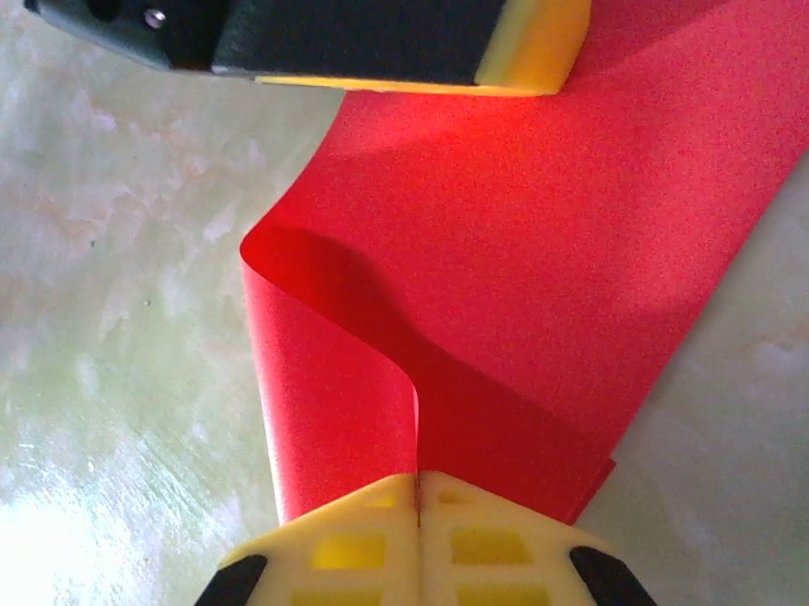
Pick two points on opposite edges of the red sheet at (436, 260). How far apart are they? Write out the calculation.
True size ≈ 11.4 cm
Opposite edges: (244, 260), (729, 260)
Size in the image = 729 - 244 = 485 px
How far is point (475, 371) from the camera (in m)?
0.103
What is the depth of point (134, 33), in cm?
6.3
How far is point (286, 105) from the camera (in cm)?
14.2
